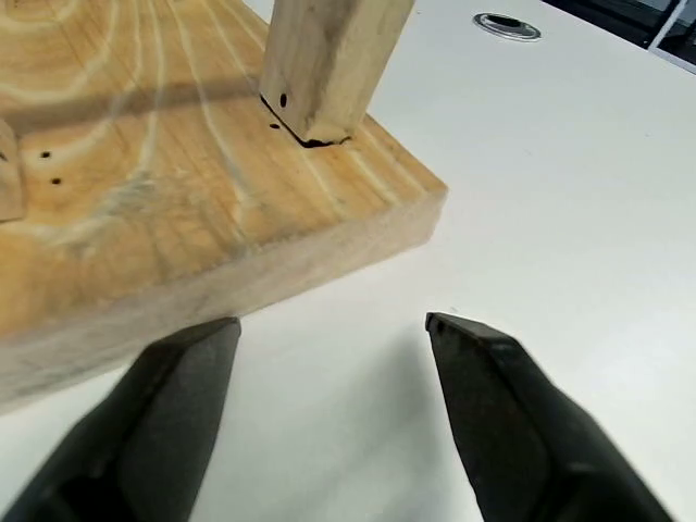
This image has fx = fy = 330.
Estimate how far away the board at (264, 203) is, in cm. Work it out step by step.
Actual size ≈ 13.5 cm
Edges: (26, 203), (440, 203)
Size in the image = 440 - 26 = 414 px
Distance = focal length * actual size / size in the image = 330 * 13.5 / 414 = 10.8 cm
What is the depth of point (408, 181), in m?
0.126
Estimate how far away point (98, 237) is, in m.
0.091
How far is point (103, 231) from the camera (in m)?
0.092
